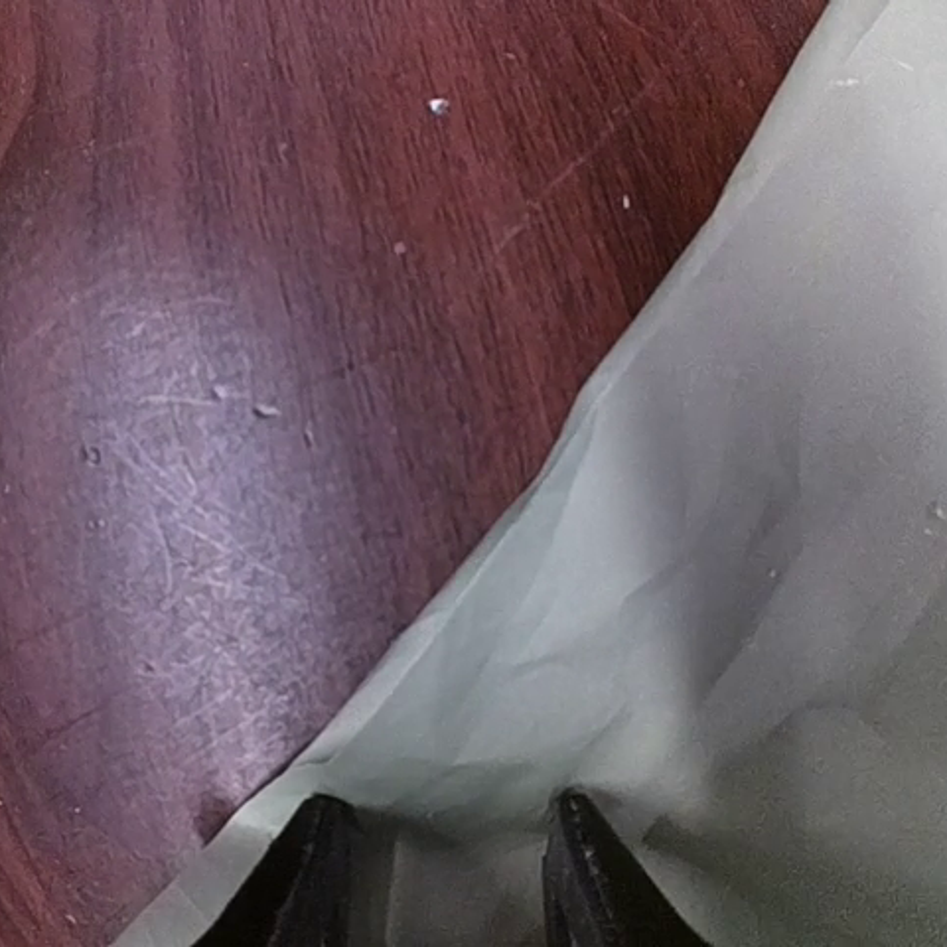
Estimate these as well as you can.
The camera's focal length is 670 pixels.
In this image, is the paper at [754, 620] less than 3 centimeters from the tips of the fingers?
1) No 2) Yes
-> 1
